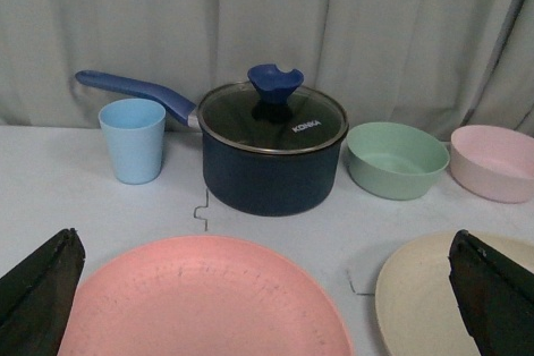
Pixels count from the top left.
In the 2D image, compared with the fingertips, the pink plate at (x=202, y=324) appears lower.
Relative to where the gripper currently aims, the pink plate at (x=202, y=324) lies 1.9 cm left and 25.4 cm down.
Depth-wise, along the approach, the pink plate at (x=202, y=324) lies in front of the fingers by 17.1 cm.
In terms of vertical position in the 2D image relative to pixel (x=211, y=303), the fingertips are further up.
